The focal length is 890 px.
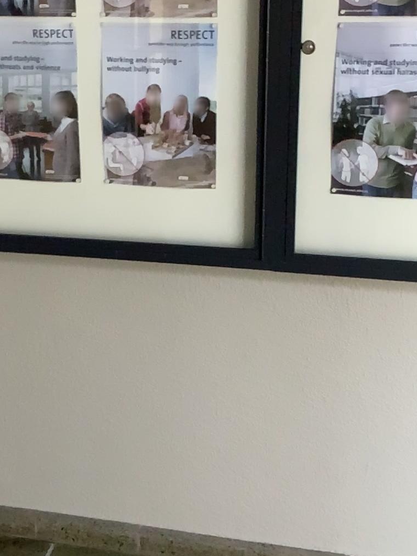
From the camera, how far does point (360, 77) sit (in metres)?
2.08

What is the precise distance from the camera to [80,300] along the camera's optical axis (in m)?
2.42

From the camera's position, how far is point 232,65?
2.13 metres

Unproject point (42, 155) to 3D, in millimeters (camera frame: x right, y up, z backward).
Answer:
(-436, 319, -2293)

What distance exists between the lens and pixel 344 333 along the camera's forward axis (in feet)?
7.59

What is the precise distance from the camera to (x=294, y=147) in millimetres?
2139

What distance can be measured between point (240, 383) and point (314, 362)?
0.21 metres

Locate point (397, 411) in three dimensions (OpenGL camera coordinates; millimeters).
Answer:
(480, -336, -2353)

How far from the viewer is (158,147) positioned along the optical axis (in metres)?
2.23

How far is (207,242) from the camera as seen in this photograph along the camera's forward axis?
2.29m

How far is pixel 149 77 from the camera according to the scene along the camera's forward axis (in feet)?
7.13

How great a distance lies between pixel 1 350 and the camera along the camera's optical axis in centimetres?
251

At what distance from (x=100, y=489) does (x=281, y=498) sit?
52cm

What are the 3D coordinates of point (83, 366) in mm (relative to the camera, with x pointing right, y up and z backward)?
(-345, -243, -2481)
